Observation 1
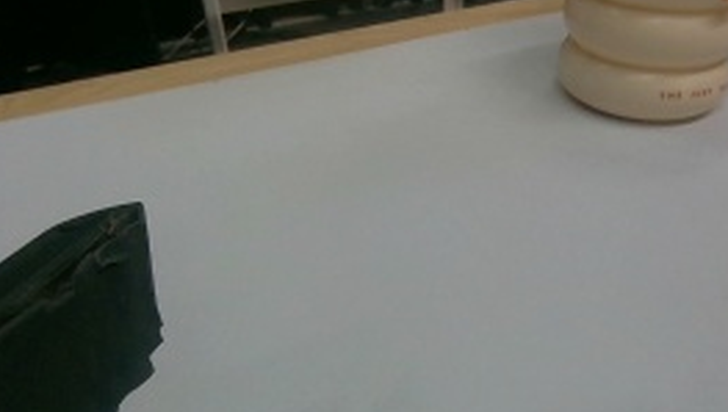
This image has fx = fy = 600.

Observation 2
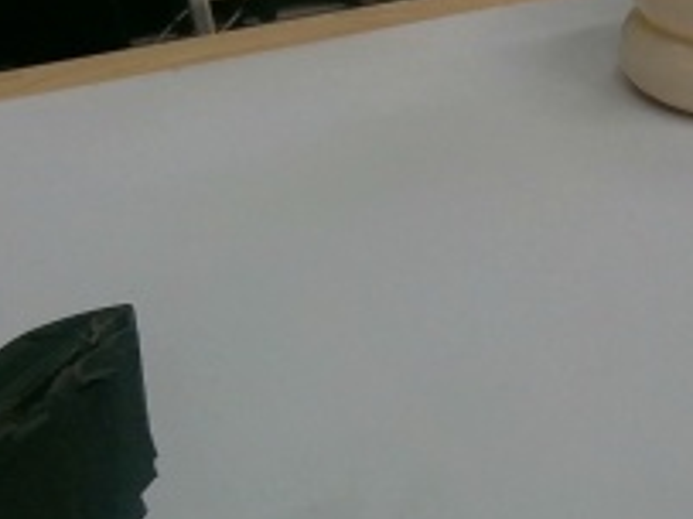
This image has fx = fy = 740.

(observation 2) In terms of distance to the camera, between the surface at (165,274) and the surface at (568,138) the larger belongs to the surface at (568,138).
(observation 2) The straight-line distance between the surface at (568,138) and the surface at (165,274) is 0.18 metres.
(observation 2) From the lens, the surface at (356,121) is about 0.35 metres away.
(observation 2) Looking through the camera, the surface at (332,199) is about 0.29 metres away.
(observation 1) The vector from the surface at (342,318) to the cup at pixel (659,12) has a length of 0.23 metres.
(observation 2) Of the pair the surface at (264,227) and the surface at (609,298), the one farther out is the surface at (264,227).
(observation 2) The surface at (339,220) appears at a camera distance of 0.28 metres.
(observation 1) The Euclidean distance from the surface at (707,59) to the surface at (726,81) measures 0.03 metres.
